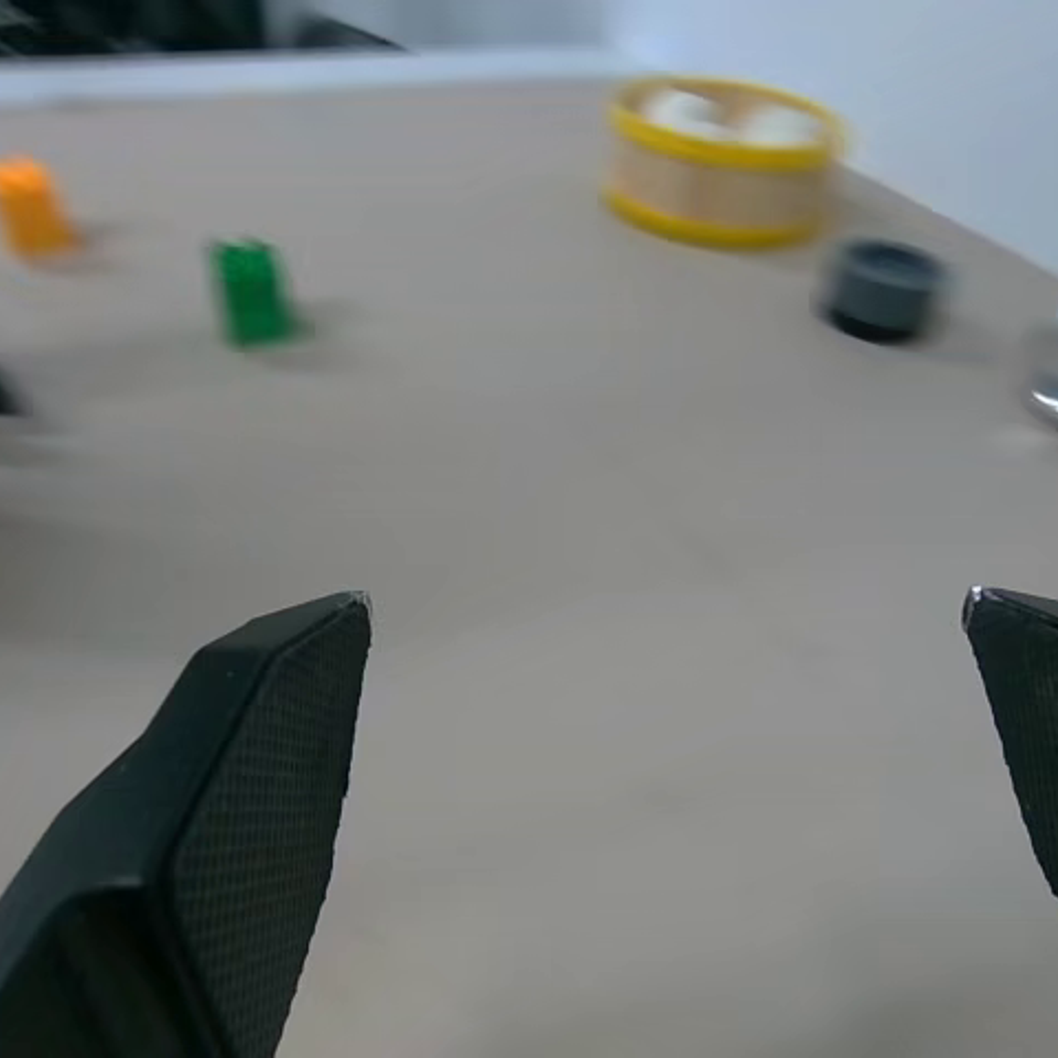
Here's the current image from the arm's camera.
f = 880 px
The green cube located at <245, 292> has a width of 0.034 meters.
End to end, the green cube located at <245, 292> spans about 0.049 meters.
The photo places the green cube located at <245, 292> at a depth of 0.403 meters.
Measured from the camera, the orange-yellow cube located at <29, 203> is 0.450 meters away.
